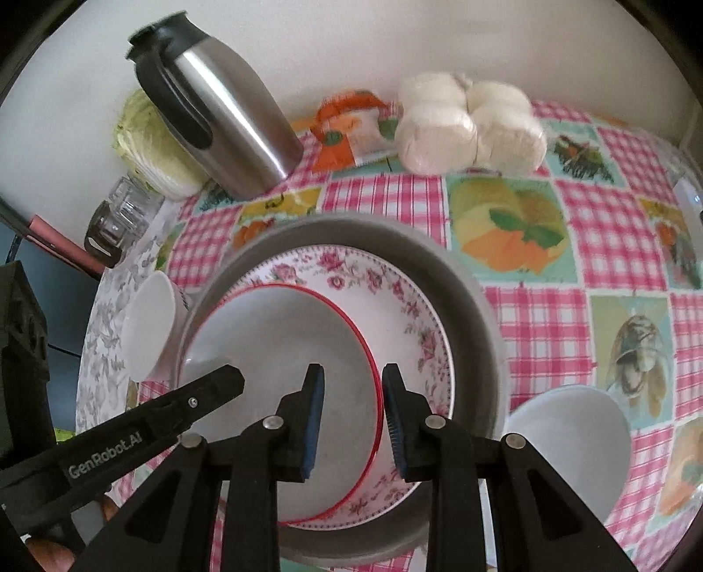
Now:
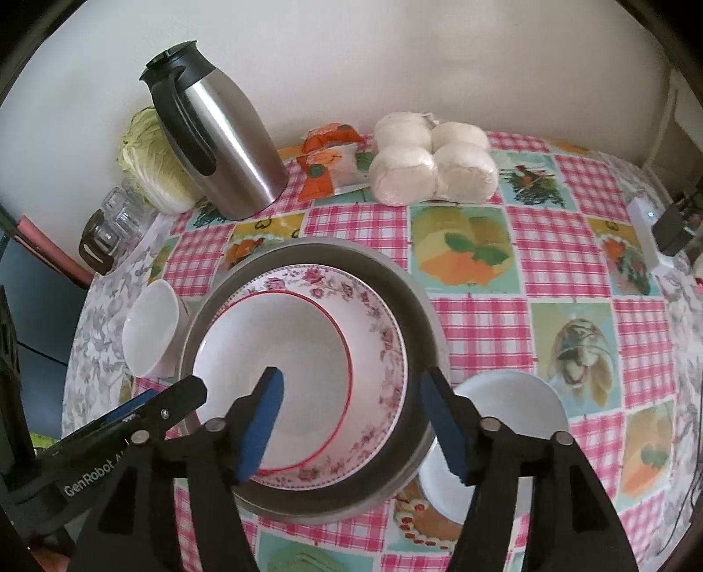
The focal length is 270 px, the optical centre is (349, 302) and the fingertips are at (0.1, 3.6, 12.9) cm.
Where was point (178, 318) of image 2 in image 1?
[174, 314]
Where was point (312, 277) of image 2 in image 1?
[329, 262]
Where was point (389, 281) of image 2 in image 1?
[429, 266]
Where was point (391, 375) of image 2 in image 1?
[432, 392]
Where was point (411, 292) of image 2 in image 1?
[457, 279]
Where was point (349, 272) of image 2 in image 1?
[376, 255]
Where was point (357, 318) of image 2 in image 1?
[388, 316]
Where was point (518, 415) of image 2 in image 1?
[586, 436]
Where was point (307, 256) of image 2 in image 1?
[324, 235]
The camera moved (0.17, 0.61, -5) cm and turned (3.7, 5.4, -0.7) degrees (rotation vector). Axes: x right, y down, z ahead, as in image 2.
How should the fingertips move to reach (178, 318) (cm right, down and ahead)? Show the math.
Same point in image 1: (174, 314)
Lens distortion: large, but it has little effect on this depth
With the camera's turn undone = (174, 314) rotated by (-3.7, -5.4, 0.7) degrees = (134, 331)
Shift in x = 134 − 178 = -44 px
Pixels from centre = 134 − 349 = -215 px
Depth = (focal length × move right − pixels from centre × move ahead) / shift = (270 × 0.17 − (-215) × (-5)) / (-44) = (45.9 − 1075) / (-44) = -1029.1 / (-44) = 23.4 cm
Right of the camera ≈ -17.5 cm
Down from the camera ≈ 1.7 cm
From the fingertips = (right, down, depth) − fingertips = (-17.5, 1.7, 23.4) − (0.1, 3.6, 12.9) = (-17.6, -1.9, 10.5) cm
Between the fingers? no
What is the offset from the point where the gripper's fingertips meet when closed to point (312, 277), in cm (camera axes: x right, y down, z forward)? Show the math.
Same point in image 1: (329, 262)
Lens distortion: small
With the camera's turn undone = (329, 262) rotated by (-3.7, -5.4, 0.7) degrees = (304, 279)
Shift in x = 304 − 312 = -8 px, too small to triangulate
Depth by eye ≈ 23.0 cm
Right of the camera = (x − centre x) × depth / focal length = (312 − 349) × 23.0 / 270 = -3.2 cm
Down from the camera = (y − centre y) × depth / focal length = (277 − 302) × 23.0 / 270 = -2.1 cm
From the fingertips = (right, down, depth) − fingertips = (-3.2, -2.1, 23.0) − (0.1, 3.6, 12.9) = (-3.3, -5.7, 10.1) cm
Between the fingers? no
